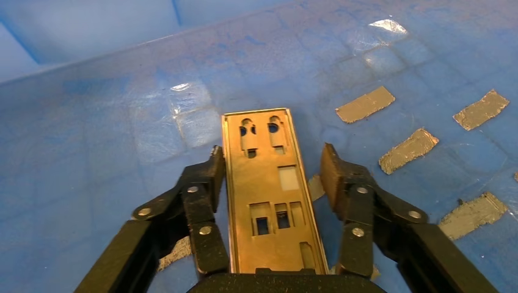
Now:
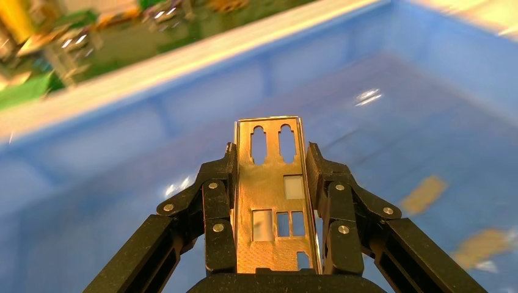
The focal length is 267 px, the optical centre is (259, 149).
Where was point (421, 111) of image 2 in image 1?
[486, 24]
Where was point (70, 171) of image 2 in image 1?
[54, 45]
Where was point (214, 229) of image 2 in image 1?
on the gripper
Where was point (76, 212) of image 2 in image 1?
[60, 92]
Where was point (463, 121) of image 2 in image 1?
out of view
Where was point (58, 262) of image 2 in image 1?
[35, 141]
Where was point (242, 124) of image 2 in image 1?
moved
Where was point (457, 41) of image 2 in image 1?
out of view
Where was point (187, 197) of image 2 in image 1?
on the gripper
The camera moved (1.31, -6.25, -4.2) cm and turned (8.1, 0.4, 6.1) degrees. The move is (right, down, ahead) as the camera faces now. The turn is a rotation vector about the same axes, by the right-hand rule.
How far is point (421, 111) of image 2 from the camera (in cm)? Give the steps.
In image 1: (486, 24)
Lens distortion: small
Without the rotation = (486, 24) rotated by (-8.1, -0.4, -6.1) degrees = (458, 47)
Parallax in y = 47 - 111 = -64 px
Pixels from centre = 47 - 149 = -102 px
Depth = (focal length · move down - pixels from centre · move ahead) / parallax = (267 · (-6.25) - (-102) · (-4.2)) / (-64) = (-1668.75 - 428.4) / (-64) = -2097.15 / (-64) = 32.8 cm
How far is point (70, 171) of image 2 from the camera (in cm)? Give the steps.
In image 1: (54, 45)
Lens distortion: small
Without the rotation = (54, 45) rotated by (-8.1, -0.4, -6.1) degrees = (51, 107)
Parallax in y = 107 - 171 = -64 px
Pixels from centre = 107 - 149 = -42 px
Depth = (focal length · move down - pixels from centre · move ahead) / parallax = (267 · (-6.25) - (-42) · (-4.2)) / (-64) = (-1668.75 - 176.4) / (-64) = -1845.15 / (-64) = 28.8 cm
